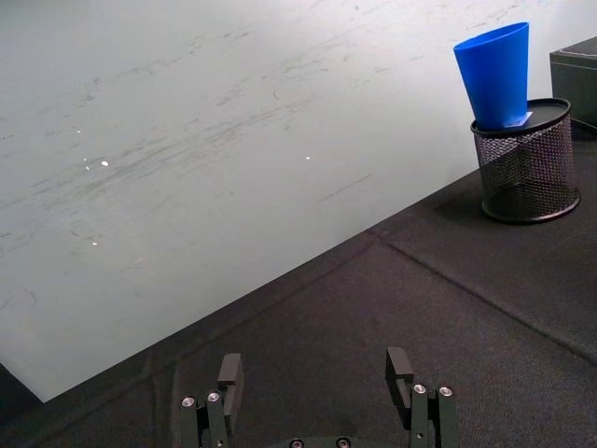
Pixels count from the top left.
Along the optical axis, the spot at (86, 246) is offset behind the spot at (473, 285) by 307 millimeters.
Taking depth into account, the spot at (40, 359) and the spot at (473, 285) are 735 millimeters apart.
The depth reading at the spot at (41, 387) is 676 millimeters.
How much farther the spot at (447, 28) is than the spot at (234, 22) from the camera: 110 millimeters.
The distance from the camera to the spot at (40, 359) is 659 millimeters.
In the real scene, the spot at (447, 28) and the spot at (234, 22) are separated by 406 millimeters, point to point.
